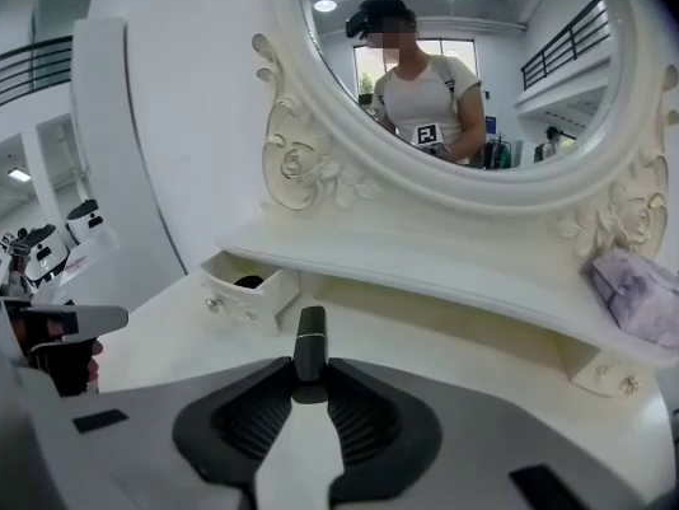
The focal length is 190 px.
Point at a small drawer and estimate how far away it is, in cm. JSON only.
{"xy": [254, 308], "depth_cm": 21.1}
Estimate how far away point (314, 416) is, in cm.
15.6
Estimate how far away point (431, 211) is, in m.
0.224
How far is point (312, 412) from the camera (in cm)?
15.9
